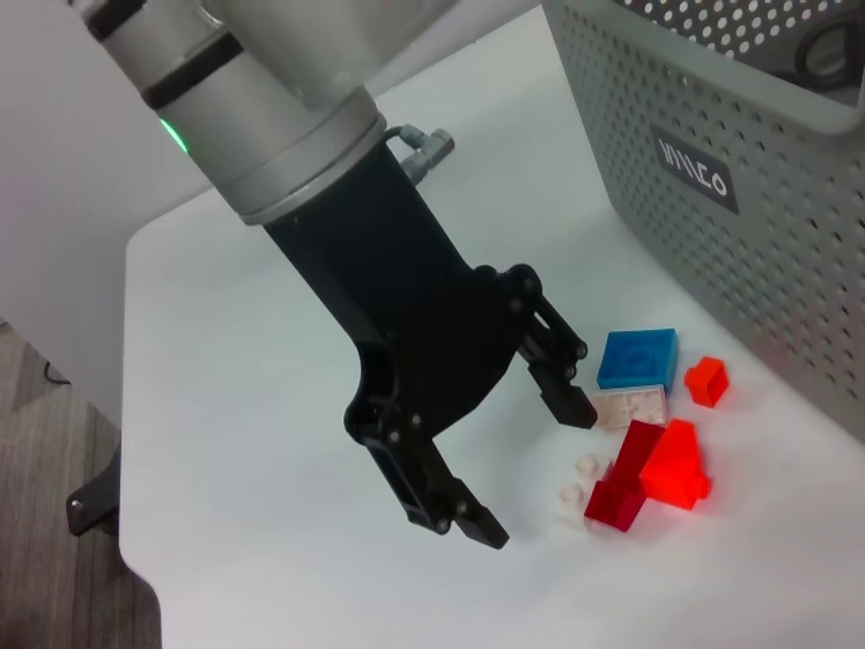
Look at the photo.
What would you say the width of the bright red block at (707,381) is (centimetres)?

1.8 cm

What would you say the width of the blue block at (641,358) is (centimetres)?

3.3 cm

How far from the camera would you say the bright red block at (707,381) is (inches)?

13.7 in

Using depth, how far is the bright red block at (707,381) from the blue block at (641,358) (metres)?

0.038 m

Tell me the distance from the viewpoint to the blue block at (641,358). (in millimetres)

379 mm

